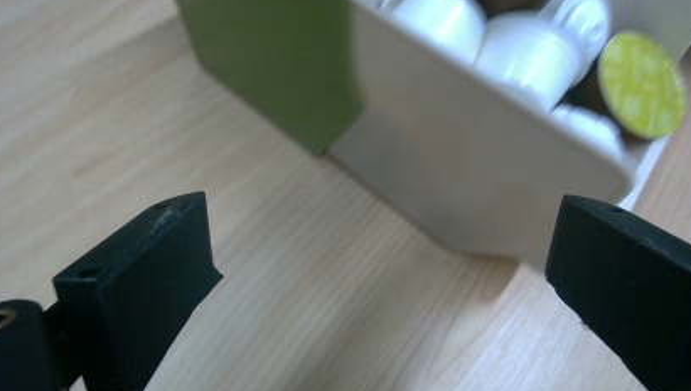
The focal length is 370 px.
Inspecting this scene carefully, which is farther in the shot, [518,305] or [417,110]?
[518,305]

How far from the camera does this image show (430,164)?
16.2 centimetres

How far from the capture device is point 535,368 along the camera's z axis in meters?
0.178

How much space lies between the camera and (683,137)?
0.252m

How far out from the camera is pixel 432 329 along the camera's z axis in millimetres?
184

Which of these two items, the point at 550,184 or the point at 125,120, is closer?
the point at 550,184

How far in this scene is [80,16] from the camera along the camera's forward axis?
0.946 ft

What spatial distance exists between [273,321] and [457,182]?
0.366 feet

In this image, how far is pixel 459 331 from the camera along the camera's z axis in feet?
0.606

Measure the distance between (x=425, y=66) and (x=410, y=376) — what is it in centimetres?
13.9

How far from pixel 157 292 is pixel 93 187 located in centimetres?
18.7

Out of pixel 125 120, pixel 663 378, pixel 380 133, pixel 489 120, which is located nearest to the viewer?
pixel 663 378

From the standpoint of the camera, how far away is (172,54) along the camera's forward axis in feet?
0.888

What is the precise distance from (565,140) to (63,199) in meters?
0.251

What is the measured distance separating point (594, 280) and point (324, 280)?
0.138 m

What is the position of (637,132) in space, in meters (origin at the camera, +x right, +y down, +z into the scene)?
(0.134, -0.029, 0.166)

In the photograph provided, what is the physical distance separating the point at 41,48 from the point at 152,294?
30.6 centimetres

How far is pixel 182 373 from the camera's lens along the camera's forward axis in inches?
6.70

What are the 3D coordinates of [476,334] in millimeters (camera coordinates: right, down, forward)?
(66, 70, 184)

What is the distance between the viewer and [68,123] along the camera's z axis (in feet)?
0.776

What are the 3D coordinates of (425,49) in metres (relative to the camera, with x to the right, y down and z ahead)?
(0.026, -0.048, 0.120)

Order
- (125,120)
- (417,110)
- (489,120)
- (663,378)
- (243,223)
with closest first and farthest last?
(663,378)
(489,120)
(417,110)
(243,223)
(125,120)

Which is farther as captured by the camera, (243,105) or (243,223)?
(243,105)
